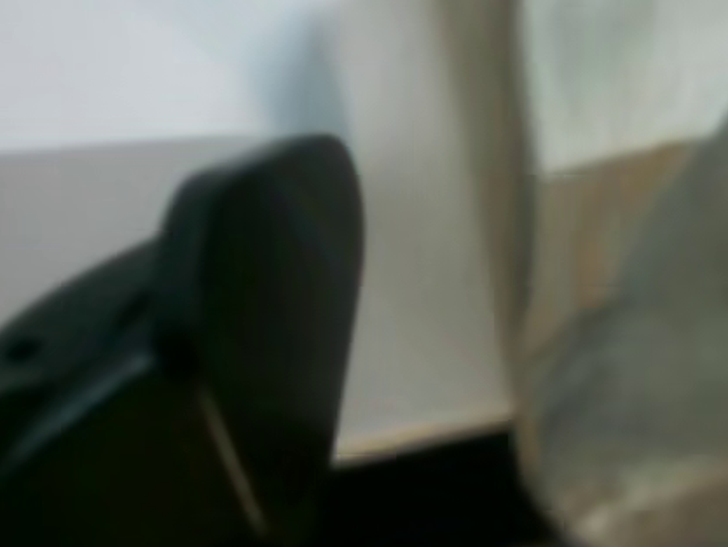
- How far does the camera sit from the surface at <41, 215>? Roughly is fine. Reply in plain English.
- 0.14 meters from the camera.
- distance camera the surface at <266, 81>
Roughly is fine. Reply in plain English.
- Approximately 0.13 meters.
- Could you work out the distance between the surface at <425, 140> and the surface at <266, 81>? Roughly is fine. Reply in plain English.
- Close to 0.03 meters.
